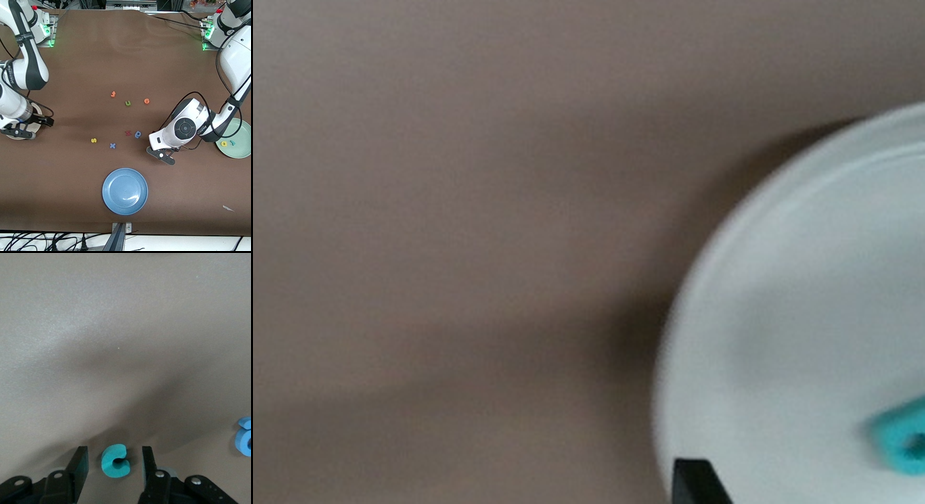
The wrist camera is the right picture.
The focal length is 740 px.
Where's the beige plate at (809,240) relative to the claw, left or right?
right
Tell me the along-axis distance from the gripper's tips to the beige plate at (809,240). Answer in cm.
9.1 centimeters
